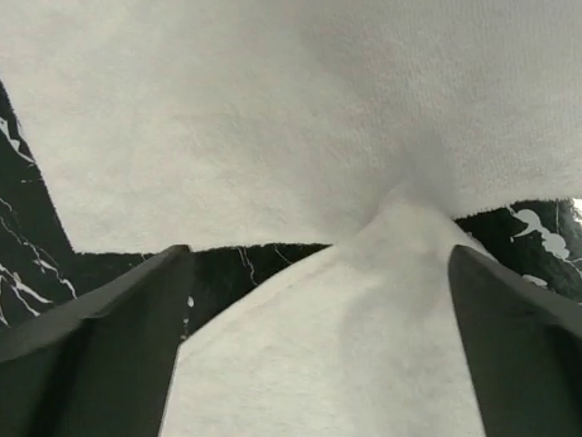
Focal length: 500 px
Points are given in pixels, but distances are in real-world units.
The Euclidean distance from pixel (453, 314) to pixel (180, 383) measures 0.183 m.
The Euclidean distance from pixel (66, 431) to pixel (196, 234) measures 0.170 m.
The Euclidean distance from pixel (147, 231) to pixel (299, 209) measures 0.089 m.
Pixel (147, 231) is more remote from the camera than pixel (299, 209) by 0.041 m.
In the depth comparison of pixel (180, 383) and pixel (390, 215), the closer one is pixel (390, 215).
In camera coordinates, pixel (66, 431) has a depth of 0.084 m.
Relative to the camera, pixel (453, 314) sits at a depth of 0.227 m.
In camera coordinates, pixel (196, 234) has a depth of 0.251 m.
